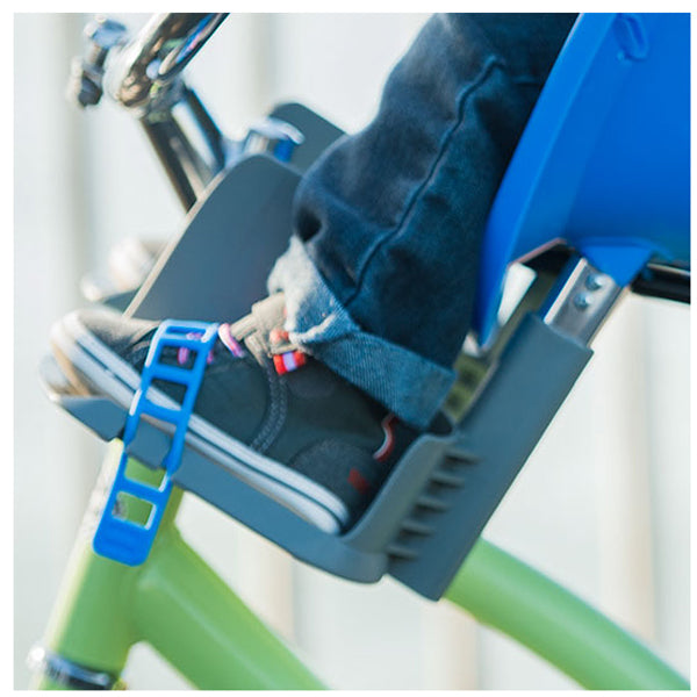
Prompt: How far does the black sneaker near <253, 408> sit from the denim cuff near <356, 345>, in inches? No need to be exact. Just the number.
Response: 2

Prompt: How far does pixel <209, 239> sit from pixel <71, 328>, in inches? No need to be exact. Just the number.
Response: 4

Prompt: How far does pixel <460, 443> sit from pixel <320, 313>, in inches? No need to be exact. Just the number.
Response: 3

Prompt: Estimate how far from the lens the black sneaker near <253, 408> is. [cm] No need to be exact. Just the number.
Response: 77

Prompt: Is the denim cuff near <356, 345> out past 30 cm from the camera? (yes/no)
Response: Yes

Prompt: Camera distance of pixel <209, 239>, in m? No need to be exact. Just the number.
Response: 0.82

